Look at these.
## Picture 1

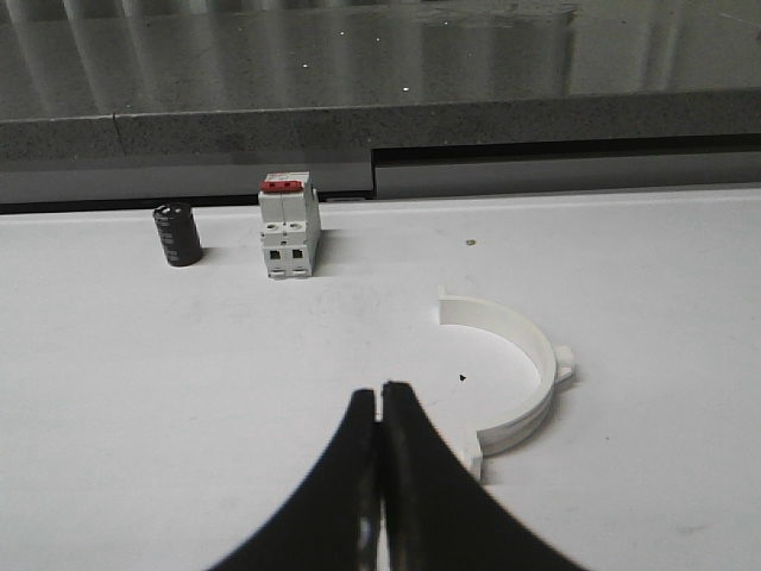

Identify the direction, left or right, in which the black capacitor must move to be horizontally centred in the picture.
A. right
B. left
A. right
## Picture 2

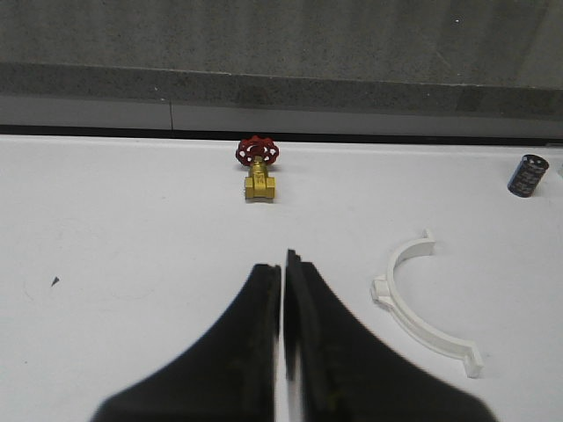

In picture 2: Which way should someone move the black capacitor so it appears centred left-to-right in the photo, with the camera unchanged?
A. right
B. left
B. left
